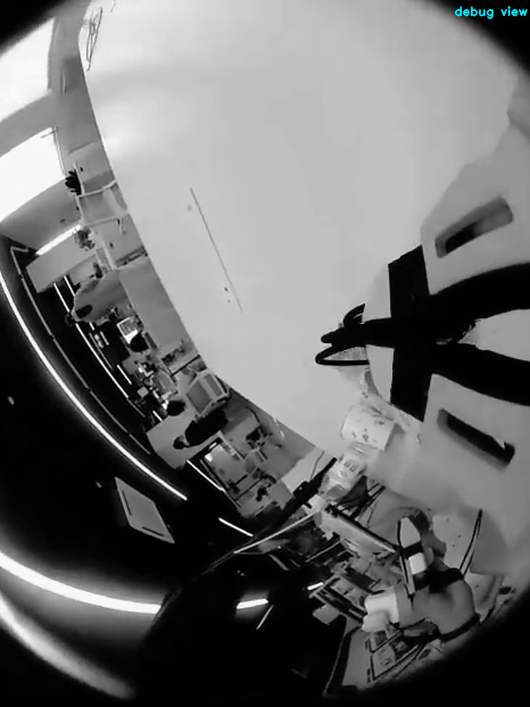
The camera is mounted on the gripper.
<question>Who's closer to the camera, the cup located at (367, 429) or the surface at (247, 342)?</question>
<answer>the cup located at (367, 429)</answer>
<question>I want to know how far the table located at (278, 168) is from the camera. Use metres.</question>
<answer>0.220 m</answer>
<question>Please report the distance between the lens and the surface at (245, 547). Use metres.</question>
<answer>0.452 m</answer>
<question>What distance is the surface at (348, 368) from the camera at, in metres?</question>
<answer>0.337 m</answer>
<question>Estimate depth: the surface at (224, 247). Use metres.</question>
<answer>0.414 m</answer>
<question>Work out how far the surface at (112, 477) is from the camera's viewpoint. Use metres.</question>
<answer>2.872 m</answer>
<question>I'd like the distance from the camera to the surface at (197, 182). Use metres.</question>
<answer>0.339 m</answer>
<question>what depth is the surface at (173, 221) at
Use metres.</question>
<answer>0.505 m</answer>
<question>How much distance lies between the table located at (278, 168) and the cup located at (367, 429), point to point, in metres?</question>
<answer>0.373 m</answer>
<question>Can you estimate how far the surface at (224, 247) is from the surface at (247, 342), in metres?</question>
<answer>0.261 m</answer>
